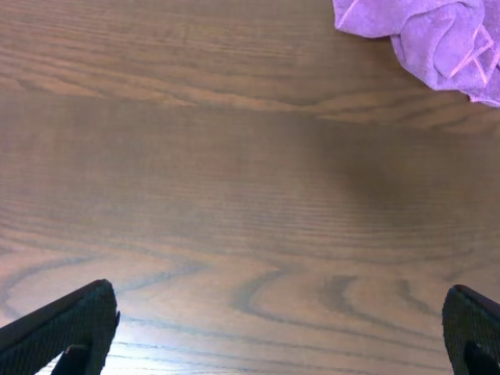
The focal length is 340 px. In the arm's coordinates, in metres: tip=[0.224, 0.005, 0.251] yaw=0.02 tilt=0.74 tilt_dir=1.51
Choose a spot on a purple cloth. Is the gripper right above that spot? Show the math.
Purple cloth: at (491, 48)
Going straight down, the gripper lands at: (257, 298)
Error right in the picture ≈ 0.272 m
Error up in the picture ≈ 0.286 m
Picture right, in the arm's axes = (cos(yaw), sin(yaw)) = (cos(0.02), sin(0.02)) = (1.000, 0.020)
Picture up, in the arm's axes = (-sin(yaw), cos(yaw)) = (-0.020, 1.000)
Move = error right * picture right + error up * picture up = 0.272 * (1.000, 0.020) + 0.286 * (-0.020, 1.000) = (0.266, 0.291) m
Goal = tip + move = (0.224, 0.005) + (0.266, 0.291) = (0.490, 0.296) m
Length of the move = sqrt(0.266^2 + 0.291^2) = 0.394 m
Lined up (within 0.02 m)? 0.394 >= 0.02, so no
